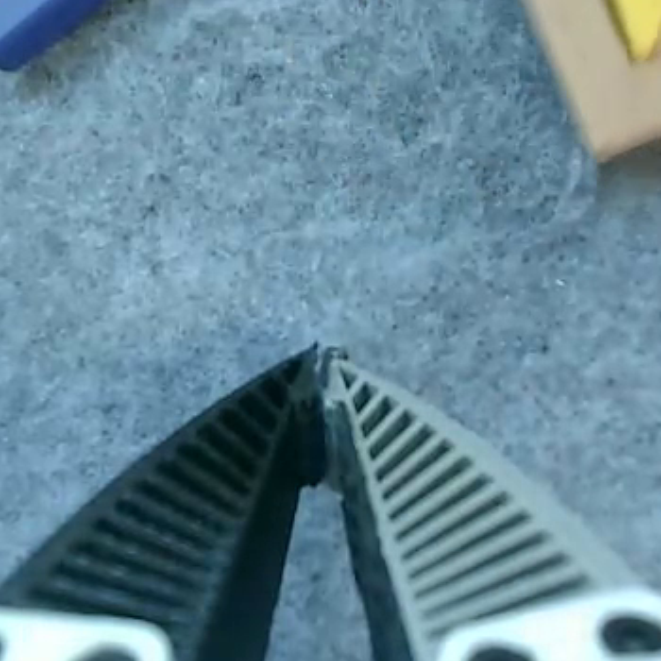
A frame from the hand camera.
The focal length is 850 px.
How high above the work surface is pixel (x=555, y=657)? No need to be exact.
56 millimetres

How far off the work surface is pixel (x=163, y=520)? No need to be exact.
42 millimetres

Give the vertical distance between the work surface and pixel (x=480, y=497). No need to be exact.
35 millimetres

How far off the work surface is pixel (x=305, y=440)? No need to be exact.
16 millimetres

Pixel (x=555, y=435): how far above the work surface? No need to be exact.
0 millimetres

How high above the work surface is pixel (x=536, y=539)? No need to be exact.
41 millimetres

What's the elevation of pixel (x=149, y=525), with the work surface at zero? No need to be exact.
43 millimetres

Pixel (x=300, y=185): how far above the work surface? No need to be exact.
0 millimetres

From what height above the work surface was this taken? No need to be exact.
131 millimetres

